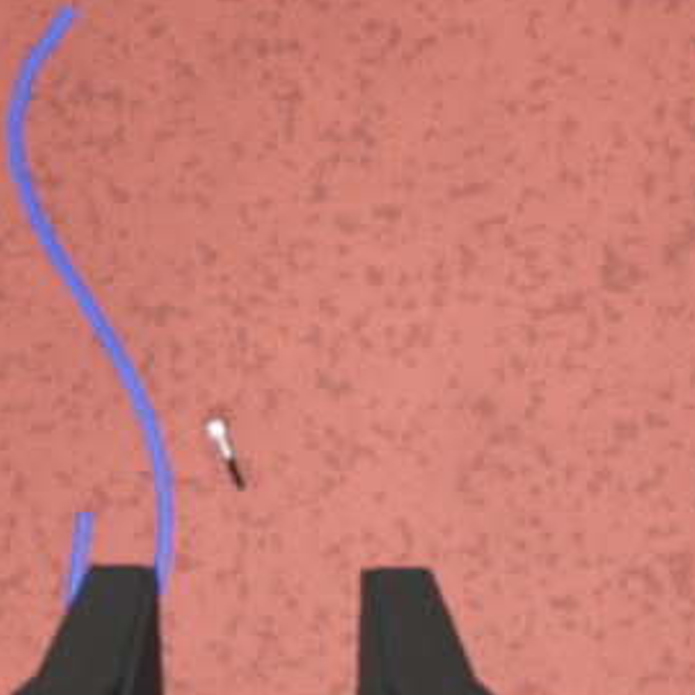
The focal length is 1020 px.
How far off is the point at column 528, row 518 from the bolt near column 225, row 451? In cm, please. About 12.1 cm
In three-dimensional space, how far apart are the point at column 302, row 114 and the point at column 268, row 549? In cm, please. About 17.4 cm
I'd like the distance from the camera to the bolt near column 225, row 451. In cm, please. About 39.7 cm
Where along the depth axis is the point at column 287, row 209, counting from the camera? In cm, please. About 40.7 cm
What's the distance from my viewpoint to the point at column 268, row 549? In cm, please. About 40.2 cm
